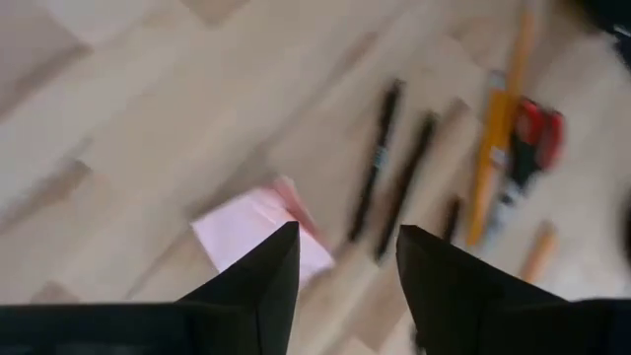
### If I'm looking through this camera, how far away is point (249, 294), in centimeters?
6 centimeters

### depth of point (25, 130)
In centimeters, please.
20 centimeters

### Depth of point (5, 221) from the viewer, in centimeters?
19 centimeters

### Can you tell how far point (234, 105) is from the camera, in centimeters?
24 centimeters

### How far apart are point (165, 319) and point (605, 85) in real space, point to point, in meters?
0.50 meters

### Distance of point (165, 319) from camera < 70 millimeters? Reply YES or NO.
YES

